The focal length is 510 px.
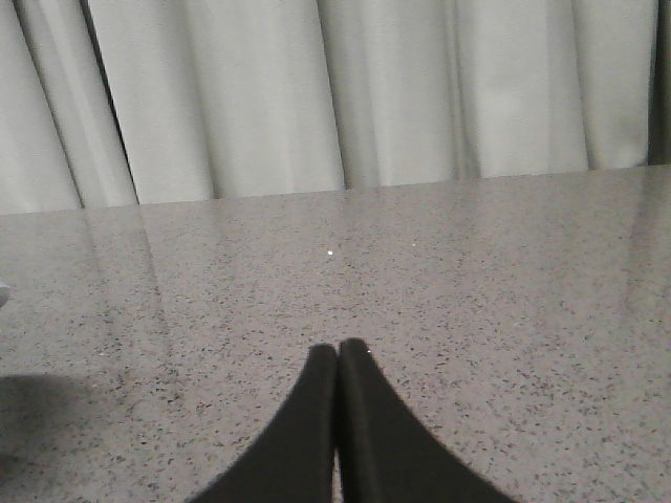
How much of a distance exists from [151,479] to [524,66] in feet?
1.83

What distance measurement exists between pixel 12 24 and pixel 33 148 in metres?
0.14

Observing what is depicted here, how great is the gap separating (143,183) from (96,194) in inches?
2.64

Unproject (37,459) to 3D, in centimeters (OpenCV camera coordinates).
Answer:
(-14.0, 10.1, 23.9)

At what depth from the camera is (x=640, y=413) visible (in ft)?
0.77

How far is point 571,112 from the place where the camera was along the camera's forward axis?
61.0cm

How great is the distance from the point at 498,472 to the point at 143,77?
56.3 cm

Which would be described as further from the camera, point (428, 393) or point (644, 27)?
point (644, 27)

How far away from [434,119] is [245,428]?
18.43 inches

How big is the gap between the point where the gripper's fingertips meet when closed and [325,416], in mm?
36

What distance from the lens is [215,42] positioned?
0.62 metres

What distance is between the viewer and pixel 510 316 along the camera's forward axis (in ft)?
1.05

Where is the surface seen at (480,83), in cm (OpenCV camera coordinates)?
(16.7, -18.6, 61.0)

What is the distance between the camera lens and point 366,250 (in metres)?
0.44

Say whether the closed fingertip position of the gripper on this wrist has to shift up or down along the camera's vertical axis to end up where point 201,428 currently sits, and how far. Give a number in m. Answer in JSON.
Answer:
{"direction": "down", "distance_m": 0.058}

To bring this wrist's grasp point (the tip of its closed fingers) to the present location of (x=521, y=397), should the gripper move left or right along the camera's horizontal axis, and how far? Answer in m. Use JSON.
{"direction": "right", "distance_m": 0.088}

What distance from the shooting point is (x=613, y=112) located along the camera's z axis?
621mm

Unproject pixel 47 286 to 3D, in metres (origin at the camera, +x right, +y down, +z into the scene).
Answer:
(-0.244, 0.038, 0.433)

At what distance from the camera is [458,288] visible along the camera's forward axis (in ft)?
1.19

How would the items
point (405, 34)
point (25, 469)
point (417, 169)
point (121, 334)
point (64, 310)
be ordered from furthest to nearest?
point (417, 169) → point (405, 34) → point (64, 310) → point (121, 334) → point (25, 469)

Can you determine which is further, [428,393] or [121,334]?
[121,334]

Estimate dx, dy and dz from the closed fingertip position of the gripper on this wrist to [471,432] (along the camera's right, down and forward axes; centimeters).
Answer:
(5.8, 5.4, 11.4)

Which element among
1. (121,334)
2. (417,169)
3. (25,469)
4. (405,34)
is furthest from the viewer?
(417,169)

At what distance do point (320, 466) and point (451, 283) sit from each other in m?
0.31

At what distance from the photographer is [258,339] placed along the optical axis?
32.3 centimetres

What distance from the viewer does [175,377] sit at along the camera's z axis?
29.1 centimetres

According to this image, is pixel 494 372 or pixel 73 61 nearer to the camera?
pixel 494 372
